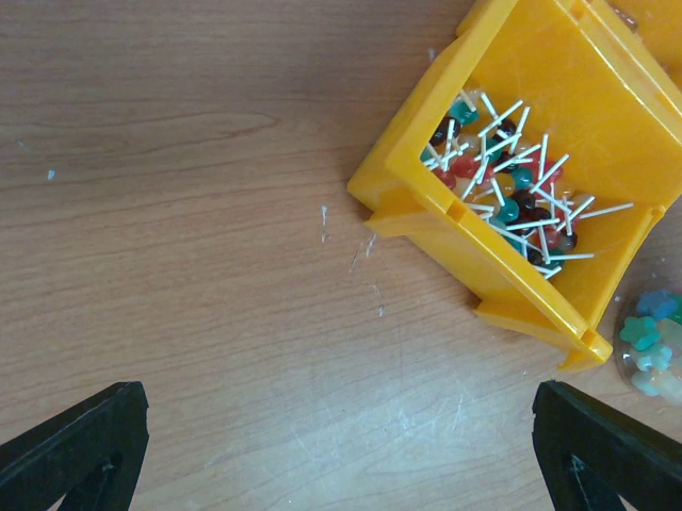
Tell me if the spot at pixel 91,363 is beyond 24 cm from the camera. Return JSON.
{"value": false}
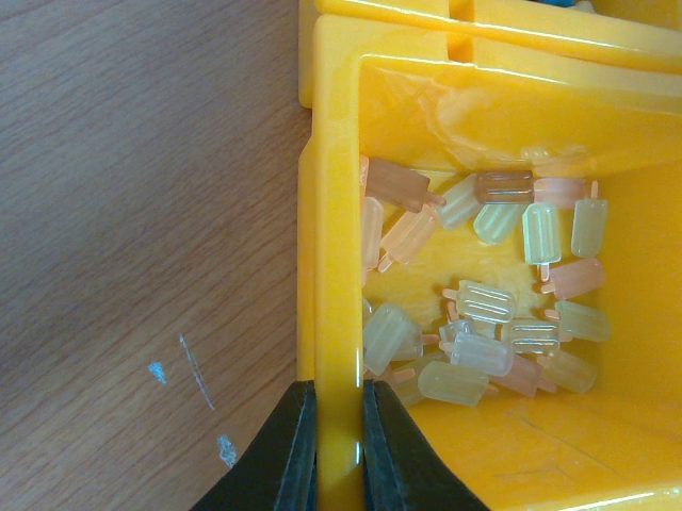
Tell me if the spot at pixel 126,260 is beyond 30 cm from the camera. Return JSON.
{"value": false}
